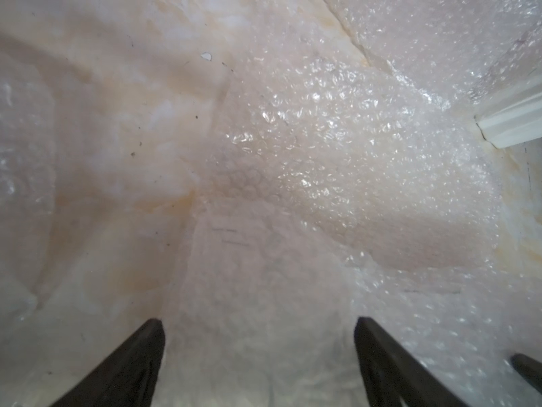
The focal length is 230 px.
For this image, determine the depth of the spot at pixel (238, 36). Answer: 0.167m
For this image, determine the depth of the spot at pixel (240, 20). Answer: 0.170m
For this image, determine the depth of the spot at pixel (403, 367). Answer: 0.070m
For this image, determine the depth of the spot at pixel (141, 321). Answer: 0.118m
